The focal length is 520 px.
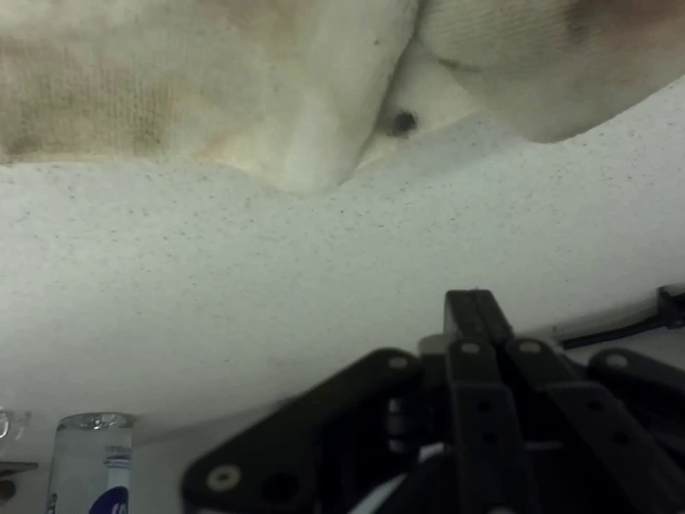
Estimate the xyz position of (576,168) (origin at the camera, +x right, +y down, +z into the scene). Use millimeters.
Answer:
(116, -44, 254)

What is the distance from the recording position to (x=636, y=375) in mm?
111

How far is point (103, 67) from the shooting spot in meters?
0.17

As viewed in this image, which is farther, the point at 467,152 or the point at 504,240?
the point at 504,240

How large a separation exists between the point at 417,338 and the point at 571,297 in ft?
0.46

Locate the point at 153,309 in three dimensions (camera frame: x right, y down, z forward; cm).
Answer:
(-12.1, 3.4, 34.4)

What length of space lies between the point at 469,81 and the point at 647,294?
0.37m

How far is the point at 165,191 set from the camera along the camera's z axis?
9.22 inches

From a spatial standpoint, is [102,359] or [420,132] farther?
[102,359]

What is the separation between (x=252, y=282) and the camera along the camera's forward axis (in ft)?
1.07

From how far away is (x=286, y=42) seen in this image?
0.17 metres

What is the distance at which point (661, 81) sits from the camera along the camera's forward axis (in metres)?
0.17

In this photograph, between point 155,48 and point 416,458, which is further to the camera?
point 155,48

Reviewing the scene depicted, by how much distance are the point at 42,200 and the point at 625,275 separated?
0.39 m

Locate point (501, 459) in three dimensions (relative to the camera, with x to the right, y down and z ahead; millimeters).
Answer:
(25, 32, 82)

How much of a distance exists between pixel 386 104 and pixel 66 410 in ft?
1.62

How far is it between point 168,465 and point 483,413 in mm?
732

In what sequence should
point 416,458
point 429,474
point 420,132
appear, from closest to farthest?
1. point 429,474
2. point 416,458
3. point 420,132

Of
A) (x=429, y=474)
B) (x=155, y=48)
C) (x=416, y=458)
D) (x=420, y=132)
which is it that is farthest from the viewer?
(x=420, y=132)

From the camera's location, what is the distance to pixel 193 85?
182 millimetres

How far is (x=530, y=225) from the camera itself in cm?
30.4

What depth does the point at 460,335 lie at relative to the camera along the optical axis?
13.5 centimetres
